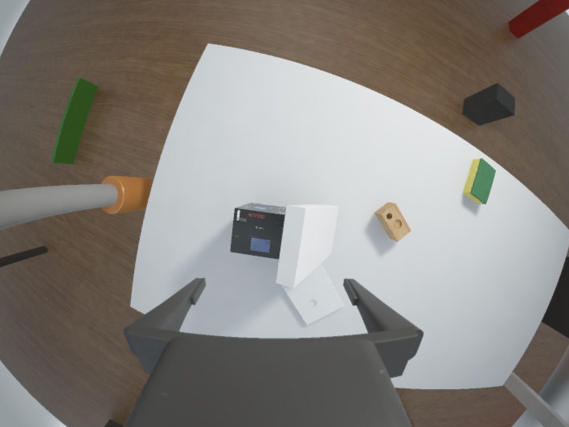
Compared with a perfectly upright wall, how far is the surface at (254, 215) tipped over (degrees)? approximately 89 deg
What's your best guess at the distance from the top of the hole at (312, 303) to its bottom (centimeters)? approximately 0.4cm
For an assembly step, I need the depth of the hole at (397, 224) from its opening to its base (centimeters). approximately 0.6cm
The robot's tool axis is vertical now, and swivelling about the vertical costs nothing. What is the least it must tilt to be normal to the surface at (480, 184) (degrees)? approximately 0 deg
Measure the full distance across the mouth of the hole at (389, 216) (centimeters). approximately 1.3cm
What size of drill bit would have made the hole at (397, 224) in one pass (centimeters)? approximately 1.9cm
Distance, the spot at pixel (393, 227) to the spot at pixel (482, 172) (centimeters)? approximately 27.6cm
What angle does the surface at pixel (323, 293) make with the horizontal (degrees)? approximately 0 deg
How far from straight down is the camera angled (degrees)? approximately 6 deg
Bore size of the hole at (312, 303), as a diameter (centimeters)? approximately 1.9cm
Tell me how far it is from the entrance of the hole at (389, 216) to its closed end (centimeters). approximately 1.4cm
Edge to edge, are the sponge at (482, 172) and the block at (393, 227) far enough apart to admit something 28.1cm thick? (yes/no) no
